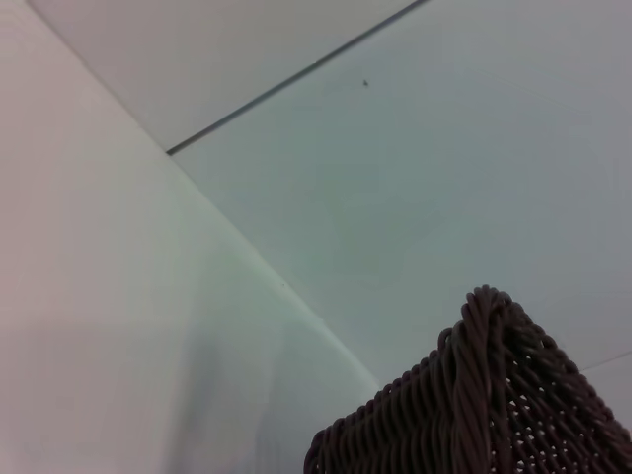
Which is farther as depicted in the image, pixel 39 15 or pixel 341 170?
pixel 341 170

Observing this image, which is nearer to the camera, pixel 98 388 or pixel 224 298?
pixel 98 388

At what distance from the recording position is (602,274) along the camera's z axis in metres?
0.475

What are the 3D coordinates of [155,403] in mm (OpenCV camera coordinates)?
(-69, 73, 271)

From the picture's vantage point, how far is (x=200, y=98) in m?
0.368

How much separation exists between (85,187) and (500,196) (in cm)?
27.6

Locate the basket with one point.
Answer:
[484, 405]

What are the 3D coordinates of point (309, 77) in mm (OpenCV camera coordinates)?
(0, -98, 362)

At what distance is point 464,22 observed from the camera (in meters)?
0.347

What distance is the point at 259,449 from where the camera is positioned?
33.1 centimetres

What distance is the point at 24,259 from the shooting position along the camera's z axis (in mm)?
239

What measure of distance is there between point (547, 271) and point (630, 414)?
0.763ft

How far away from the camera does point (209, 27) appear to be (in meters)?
0.341

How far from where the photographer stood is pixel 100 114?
13.38 inches

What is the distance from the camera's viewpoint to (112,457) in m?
0.235

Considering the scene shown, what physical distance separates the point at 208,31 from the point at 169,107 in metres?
0.054

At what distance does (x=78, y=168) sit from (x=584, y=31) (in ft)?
0.955

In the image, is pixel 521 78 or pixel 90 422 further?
pixel 521 78
